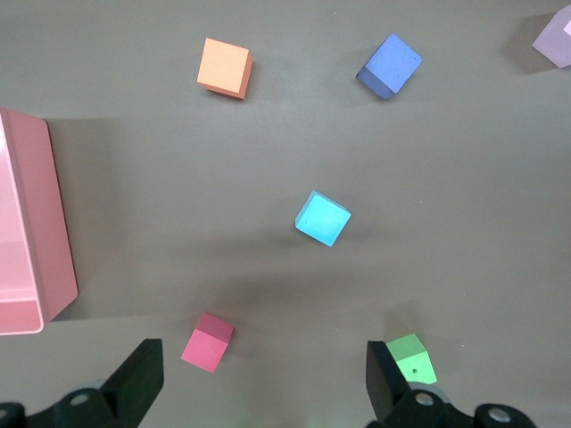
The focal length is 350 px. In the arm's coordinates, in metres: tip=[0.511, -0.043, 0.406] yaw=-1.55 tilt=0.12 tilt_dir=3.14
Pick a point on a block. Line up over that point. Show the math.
Block: at (393, 62)
Going straight down, the gripper lands at: (282, 204)
Error right in the image ~ 0.160 m
Error up in the image ~ 0.205 m
Image right, in the arm's axes = (cos(yaw), sin(yaw)) = (cos(-1.55), sin(-1.55)) = (0.021, -1.000)
Image up, in the arm's axes = (-sin(yaw), cos(yaw)) = (1.000, 0.021)
Move = error right * image right + error up * image up = 0.160 * (0.021, -1.000) + 0.205 * (1.000, 0.021) = (0.208, -0.156) m
Goal = tip + move = (0.511, -0.043) + (0.208, -0.156) = (0.719, -0.199) m
Length of the move = sqrt(0.208**2 + (-0.156)**2) = 0.260 m
Lined up already (within 0.02 m)? 0.260 >= 0.02, so no
